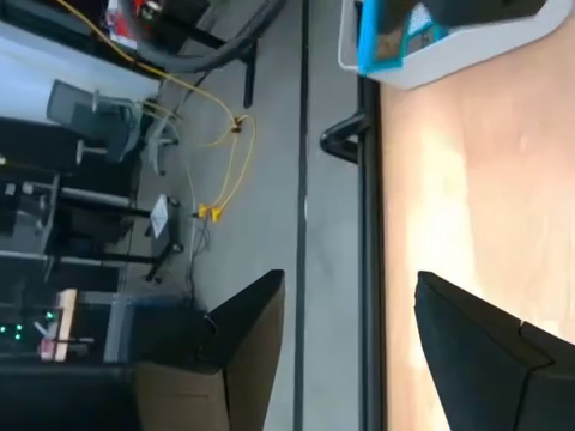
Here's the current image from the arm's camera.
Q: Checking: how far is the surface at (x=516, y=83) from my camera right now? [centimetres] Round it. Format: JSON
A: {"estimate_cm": 32}
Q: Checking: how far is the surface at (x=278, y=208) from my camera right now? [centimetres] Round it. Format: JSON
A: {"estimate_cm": 223}
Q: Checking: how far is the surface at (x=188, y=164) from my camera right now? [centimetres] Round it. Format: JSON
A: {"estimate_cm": 367}
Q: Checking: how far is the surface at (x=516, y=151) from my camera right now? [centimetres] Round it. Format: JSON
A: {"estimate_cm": 30}
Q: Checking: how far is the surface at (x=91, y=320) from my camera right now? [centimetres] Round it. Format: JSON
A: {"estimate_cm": 267}
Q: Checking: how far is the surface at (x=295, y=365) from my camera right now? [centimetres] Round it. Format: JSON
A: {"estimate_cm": 184}
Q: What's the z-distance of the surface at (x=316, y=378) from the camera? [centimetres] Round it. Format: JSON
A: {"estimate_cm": 169}
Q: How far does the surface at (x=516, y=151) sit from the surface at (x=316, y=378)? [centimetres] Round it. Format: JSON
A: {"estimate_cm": 159}
